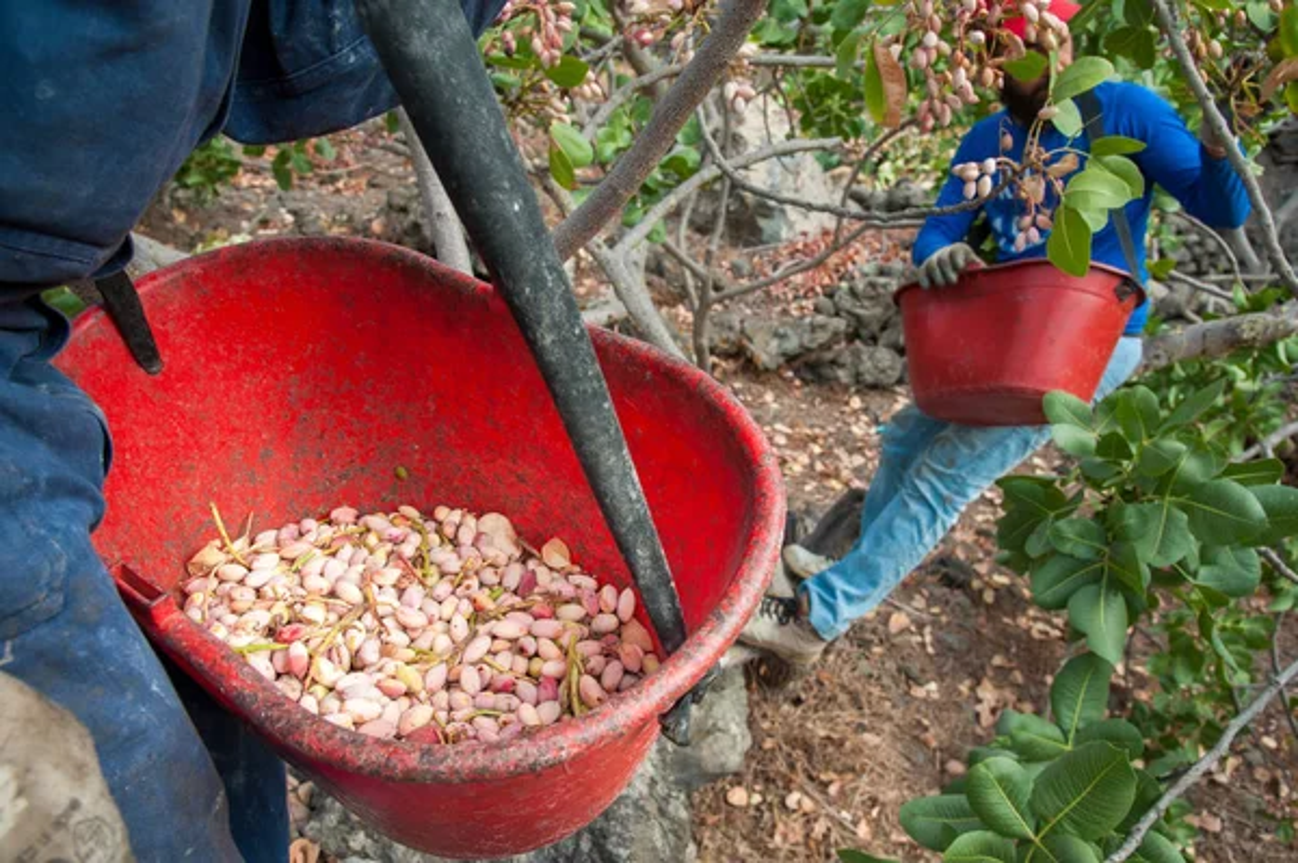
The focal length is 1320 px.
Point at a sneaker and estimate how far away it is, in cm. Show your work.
Pixel: (784, 632)
Edge pixels: (753, 615), (820, 652)
Size in the image = √((820 − 753)² + (652 − 615)²) = 77 px
Actual size ≈ 13.6 cm
Depth = focal length × actual size / size in the image = 1320 × 13.6 / 77 = 233.1 cm
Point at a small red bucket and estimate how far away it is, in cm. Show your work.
Pixel: (1013, 338)
Edge pixels: (909, 368), (1138, 303)
Size in the image = √((1138 − 909)² + (368 − 303)²) = 238 px
Actual size ≈ 35.5 cm
Depth = focal length × actual size / size in the image = 1320 × 35.5 / 238 = 196.9 cm
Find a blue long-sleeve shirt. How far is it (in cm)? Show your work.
Pixel: (1156, 165)
Edge pixels: (939, 200), (1229, 165)
Size in the image = √((1229 − 939)² + (200 − 165)²) = 292 px
Actual size ≈ 45.8 cm
Depth = focal length × actual size / size in the image = 1320 × 45.8 / 292 = 207.0 cm
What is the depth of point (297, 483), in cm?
172.7
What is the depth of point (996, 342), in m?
1.96
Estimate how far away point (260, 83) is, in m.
1.32
